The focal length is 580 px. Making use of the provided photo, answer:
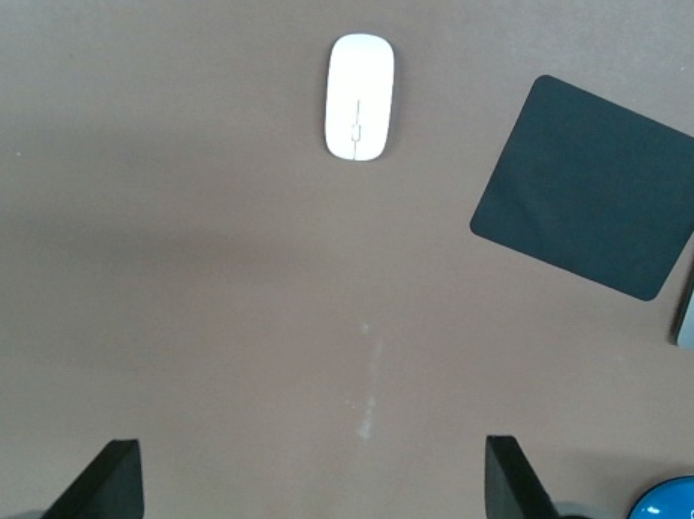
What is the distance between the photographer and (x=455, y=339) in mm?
609

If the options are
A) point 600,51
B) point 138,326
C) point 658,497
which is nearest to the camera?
point 600,51

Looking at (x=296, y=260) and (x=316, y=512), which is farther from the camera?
(x=316, y=512)

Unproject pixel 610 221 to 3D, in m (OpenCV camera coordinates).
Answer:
(0.258, -0.038, 0.563)

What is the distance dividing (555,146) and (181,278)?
15.30 inches

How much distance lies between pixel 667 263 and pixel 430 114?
28.3cm

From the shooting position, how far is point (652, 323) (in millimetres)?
598

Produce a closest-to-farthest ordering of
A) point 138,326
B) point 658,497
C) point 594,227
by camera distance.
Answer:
point 594,227, point 138,326, point 658,497

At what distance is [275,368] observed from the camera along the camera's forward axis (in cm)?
62.4

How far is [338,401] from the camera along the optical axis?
636 millimetres

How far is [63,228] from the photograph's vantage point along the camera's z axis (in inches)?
22.77

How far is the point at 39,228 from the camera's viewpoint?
579mm

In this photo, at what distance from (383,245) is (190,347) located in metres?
0.231

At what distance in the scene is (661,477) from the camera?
66.0cm

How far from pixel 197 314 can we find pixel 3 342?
212mm

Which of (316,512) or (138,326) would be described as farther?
(316,512)

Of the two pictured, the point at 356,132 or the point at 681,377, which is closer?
the point at 356,132

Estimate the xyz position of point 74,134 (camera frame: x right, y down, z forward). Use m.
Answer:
(-0.259, -0.119, 0.547)

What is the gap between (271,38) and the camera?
20.31 inches

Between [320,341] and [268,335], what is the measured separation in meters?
0.055

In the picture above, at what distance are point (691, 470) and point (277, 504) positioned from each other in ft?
1.539

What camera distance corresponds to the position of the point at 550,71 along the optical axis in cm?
52.0

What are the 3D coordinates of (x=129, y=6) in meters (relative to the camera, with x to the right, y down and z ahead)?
(-0.194, -0.227, 0.509)
